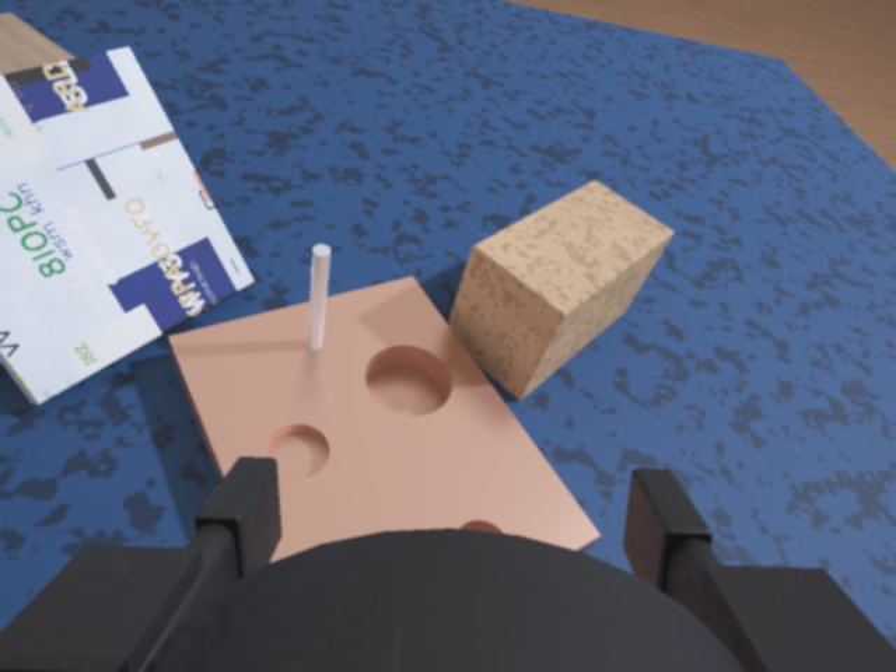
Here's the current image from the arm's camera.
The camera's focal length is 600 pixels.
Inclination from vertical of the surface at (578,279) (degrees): 90 deg
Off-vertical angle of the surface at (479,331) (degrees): 0 deg
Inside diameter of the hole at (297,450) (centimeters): 2.3 centimeters
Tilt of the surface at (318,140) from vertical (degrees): 90 deg
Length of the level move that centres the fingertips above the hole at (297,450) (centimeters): 7.4 centimeters
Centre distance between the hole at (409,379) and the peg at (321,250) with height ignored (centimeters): 4.4 centimeters
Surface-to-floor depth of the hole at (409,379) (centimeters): 1.4 centimeters
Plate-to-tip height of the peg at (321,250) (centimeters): 5.3 centimeters
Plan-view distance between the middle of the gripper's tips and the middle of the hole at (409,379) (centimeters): 10.5 centimeters
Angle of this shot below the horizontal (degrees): 46 deg
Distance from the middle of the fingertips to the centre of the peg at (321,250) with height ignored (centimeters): 12.3 centimeters
